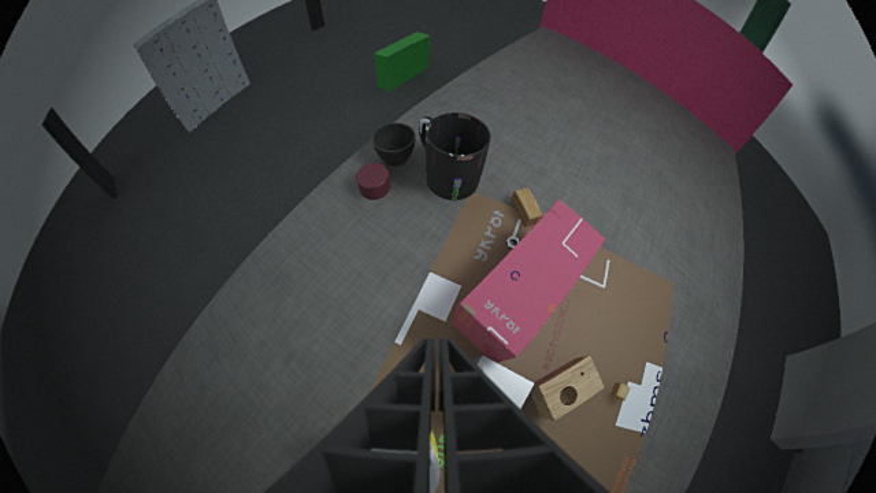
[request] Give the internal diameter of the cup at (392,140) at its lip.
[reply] about 0.058 m
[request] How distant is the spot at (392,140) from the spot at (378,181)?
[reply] about 0.098 m
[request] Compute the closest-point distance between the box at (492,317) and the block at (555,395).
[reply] about 0.049 m
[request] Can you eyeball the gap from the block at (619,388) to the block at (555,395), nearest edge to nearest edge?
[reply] about 0.035 m
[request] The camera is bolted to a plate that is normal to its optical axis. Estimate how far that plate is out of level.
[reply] about 26°
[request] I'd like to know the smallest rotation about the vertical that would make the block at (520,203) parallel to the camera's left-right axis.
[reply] about 72°
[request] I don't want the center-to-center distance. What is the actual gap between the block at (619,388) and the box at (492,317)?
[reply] about 0.145 m
